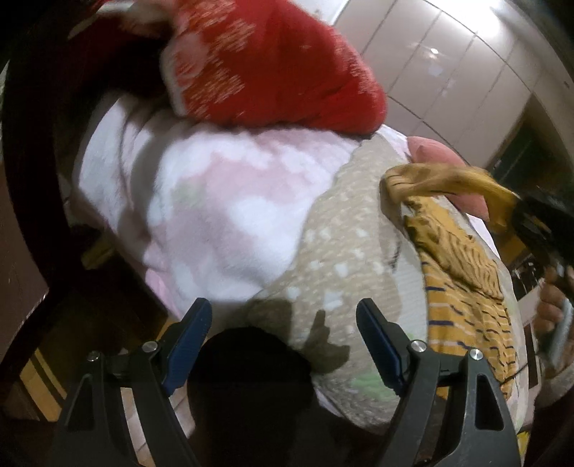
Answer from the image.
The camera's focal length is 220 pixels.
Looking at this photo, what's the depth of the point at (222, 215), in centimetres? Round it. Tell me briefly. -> 19 centimeters, roughly.
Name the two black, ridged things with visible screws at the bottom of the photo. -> Gripper fingers
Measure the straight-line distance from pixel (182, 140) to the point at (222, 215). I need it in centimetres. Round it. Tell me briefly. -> Approximately 11 centimeters.
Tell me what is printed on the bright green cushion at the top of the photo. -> The large cushion at the top is red, not green, and no clear printing can be seen on it.
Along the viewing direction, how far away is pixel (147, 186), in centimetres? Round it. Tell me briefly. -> Roughly 21 centimeters from the viewpoint.
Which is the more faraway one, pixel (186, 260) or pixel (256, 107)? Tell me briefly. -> Pixel (256, 107), by depth.
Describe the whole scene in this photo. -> A wrist or hand-held gripper with two black fingers reaches toward a seat or bed-like surface covered in rumpled beige and pale pink fabric, with red and pink cushions. On the right, a yellowish patterned cloth hangs over the edge, and a blurry dark gripper seems to be holding up part of a similar cloth. Tiled walls are visible in the background.
